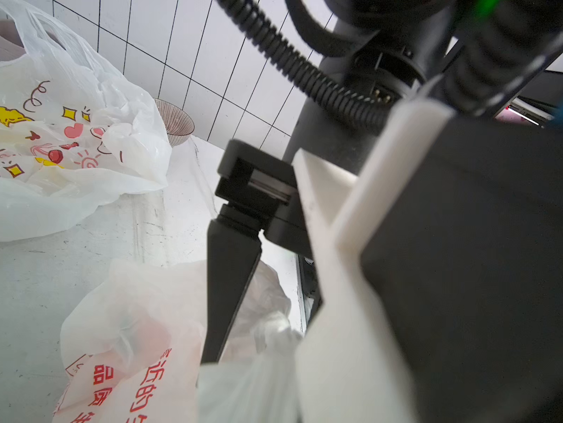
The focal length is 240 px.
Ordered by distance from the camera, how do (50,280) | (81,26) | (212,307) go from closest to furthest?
1. (212,307)
2. (50,280)
3. (81,26)

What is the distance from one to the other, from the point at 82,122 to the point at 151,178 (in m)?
0.152

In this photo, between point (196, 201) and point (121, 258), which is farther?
point (196, 201)

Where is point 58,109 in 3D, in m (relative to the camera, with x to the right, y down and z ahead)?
(-0.352, -0.150, 0.362)

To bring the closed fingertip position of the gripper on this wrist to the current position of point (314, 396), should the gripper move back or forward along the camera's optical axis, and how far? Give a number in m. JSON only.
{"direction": "back", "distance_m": 0.051}

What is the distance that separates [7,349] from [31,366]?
0.026 m

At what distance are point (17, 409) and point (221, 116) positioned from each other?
0.577 m

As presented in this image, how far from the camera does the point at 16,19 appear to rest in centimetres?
30.8

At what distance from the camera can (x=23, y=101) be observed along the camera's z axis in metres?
0.336

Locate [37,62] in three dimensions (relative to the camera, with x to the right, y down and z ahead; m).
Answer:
(-0.357, -0.204, 0.335)

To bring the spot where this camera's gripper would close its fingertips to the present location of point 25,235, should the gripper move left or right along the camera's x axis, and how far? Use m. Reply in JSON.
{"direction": "left", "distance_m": 0.290}

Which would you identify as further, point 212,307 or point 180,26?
point 180,26

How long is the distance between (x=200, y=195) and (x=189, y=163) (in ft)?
0.276

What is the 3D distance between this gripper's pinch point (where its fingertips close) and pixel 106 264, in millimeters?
297

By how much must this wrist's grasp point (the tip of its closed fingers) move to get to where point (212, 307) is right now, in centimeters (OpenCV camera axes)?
(-2.5, -1.4, 0.1)

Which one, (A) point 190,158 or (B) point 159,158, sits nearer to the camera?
(B) point 159,158

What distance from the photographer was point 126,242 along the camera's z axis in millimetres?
324

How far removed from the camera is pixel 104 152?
0.338 m

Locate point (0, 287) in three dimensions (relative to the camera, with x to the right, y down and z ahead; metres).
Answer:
(-0.285, 0.071, 0.230)

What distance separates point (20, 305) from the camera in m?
0.230

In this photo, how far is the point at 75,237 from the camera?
0.295 metres

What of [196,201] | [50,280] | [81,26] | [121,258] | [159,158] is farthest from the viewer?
[81,26]

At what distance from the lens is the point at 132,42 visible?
509 millimetres

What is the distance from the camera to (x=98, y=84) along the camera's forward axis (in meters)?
0.372

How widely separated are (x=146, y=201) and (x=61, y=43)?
25.5 centimetres

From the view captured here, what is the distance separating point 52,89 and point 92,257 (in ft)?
0.879

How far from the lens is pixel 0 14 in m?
0.318
